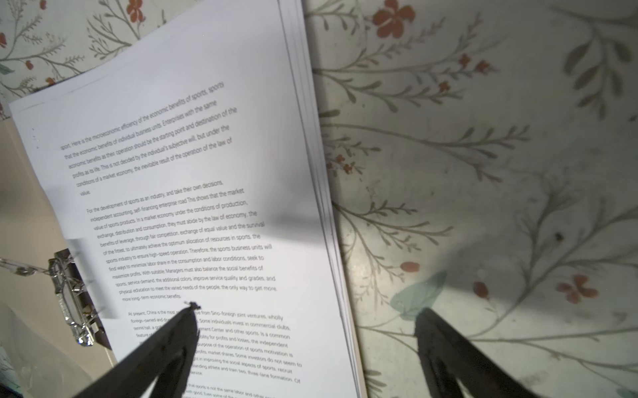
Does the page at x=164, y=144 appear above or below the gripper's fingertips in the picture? In the picture, the page at x=164, y=144 is above the gripper's fingertips.
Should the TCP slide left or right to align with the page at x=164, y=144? For the page at x=164, y=144, it's left.
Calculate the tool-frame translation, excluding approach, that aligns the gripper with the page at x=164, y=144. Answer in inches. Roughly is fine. The gripper should go 3 in left and 2 in up.
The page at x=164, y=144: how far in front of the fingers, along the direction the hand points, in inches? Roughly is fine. Approx. 3 in.
